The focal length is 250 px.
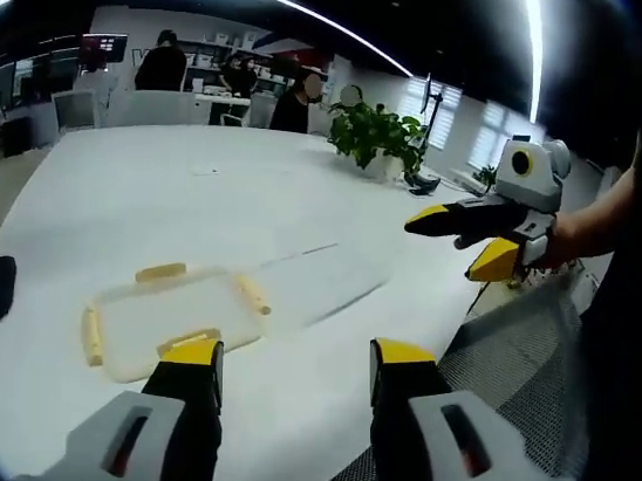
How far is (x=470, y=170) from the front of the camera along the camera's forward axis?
181.40 inches

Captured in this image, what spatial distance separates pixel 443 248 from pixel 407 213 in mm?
166

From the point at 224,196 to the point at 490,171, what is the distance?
451.4cm

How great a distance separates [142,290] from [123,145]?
0.621 meters

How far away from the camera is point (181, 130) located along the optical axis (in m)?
0.817

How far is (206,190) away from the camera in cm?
45.4

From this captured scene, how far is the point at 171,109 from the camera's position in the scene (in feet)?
2.817

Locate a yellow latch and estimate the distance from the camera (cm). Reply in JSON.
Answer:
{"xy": [251, 293], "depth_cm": 27.9}

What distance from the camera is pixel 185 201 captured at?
0.395 m

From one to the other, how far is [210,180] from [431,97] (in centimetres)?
244.9

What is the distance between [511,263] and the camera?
147 millimetres

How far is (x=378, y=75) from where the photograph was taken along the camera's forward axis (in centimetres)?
525.0

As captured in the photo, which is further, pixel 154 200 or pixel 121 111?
pixel 121 111

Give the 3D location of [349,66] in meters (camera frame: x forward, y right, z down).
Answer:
(5.436, 0.840, -4.650)

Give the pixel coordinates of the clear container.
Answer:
(173, 315)

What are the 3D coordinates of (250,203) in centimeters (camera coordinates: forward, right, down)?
(46.2, -13.7, -7.2)

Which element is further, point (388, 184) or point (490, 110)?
point (490, 110)

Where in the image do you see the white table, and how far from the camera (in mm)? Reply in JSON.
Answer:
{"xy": [232, 201], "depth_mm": 447}

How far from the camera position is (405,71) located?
476.1 cm
